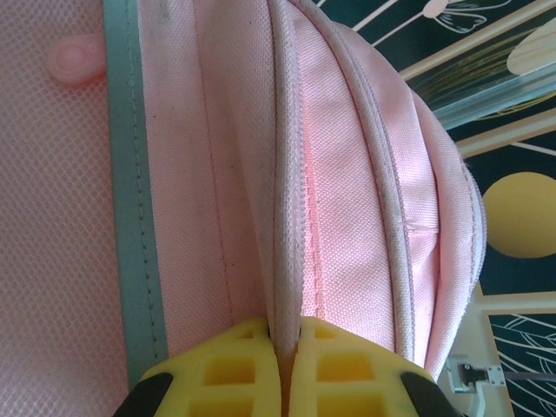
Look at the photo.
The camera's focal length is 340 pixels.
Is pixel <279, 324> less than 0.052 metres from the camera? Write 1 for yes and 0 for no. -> 0
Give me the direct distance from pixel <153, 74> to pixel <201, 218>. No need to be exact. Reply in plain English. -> roughly 0.05 metres
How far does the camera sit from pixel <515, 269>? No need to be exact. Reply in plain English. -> It's roughly 0.71 metres from the lens.
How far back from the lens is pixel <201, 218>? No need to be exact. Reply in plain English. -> Roughly 0.10 metres.
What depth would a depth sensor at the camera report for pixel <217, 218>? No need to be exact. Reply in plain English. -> Its depth is about 0.10 metres.
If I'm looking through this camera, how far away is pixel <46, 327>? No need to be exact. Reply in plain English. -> Maybe 0.09 metres.
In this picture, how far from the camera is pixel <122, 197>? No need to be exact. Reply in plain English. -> Around 0.09 metres.
